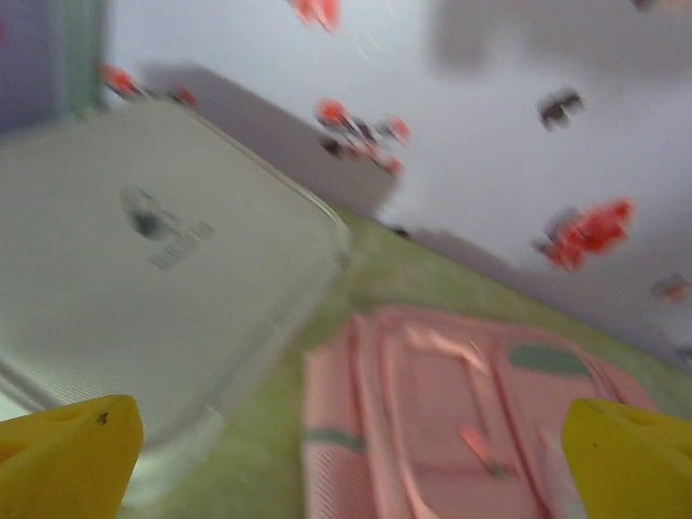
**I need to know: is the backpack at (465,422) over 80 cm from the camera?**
nope

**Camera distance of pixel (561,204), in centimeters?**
49.8 cm

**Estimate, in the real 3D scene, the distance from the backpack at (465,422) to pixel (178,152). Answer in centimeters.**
31.7 cm

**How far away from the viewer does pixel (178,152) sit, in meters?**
0.337 m

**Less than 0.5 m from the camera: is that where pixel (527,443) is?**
yep

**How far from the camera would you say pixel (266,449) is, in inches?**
12.5 in

